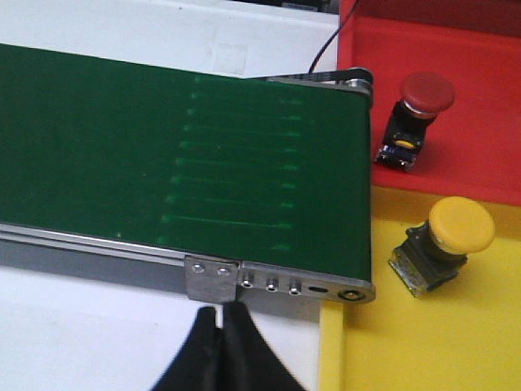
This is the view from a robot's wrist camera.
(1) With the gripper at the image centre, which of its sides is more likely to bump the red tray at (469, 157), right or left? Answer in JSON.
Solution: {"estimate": "right"}
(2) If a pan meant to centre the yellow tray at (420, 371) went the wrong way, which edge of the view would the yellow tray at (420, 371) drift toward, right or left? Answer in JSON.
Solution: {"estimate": "right"}
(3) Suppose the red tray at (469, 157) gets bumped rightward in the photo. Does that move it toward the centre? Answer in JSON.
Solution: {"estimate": "no"}
